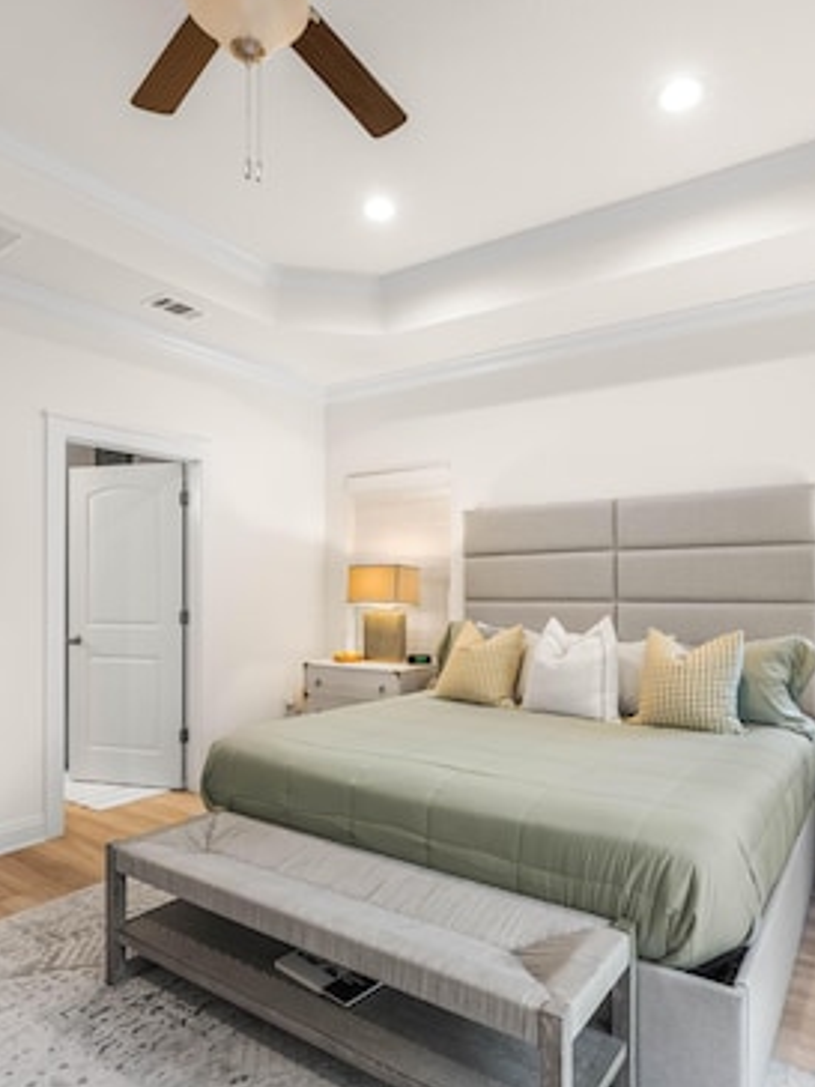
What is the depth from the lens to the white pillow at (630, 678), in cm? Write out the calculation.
Edge pixels: (630, 641), (630, 716)
Real size parallel to the image plane ≈ 34.9 cm
Size in pixels = 716 − 641 = 75 px
Focal length ≈ 750 px
Distance = focal length × real size / size in pixels = 750 × 34.9 / 75 = 349.0 cm
